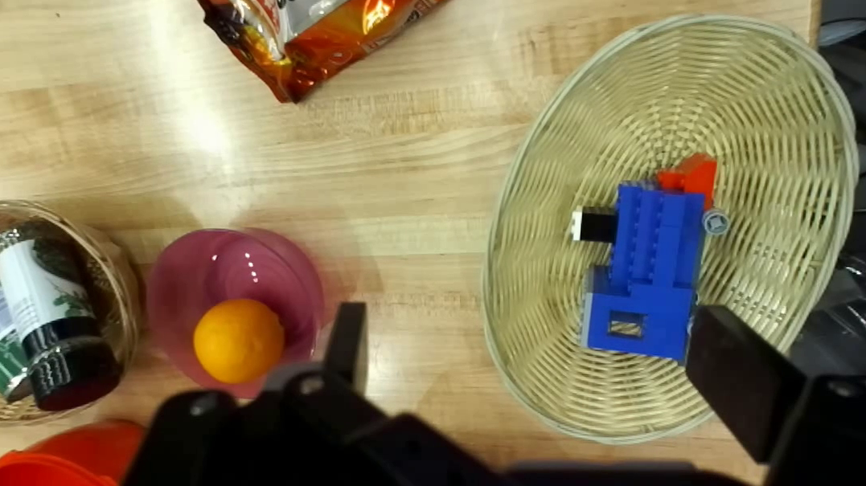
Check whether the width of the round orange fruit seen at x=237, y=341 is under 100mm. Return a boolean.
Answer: true
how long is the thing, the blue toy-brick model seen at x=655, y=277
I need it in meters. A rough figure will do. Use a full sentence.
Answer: The true length of the blue toy-brick model seen at x=655, y=277, not its pixel size, is 0.09m.
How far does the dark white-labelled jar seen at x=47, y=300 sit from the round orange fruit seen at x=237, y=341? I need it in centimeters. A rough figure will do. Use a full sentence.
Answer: Measured in 3D, the distance from the round orange fruit seen at x=237, y=341 to the dark white-labelled jar seen at x=47, y=300 is 13cm.
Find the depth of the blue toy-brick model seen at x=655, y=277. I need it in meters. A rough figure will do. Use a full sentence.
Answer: Relative to the camera, the blue toy-brick model seen at x=655, y=277 sits at a depth of 0.29m.
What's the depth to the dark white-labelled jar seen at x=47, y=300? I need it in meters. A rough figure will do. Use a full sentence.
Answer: From the viewpoint of this photo, the dark white-labelled jar seen at x=47, y=300 is 0.38m away.
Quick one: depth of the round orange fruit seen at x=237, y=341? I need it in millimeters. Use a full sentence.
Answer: The range from the camera to the round orange fruit seen at x=237, y=341 is 362mm.
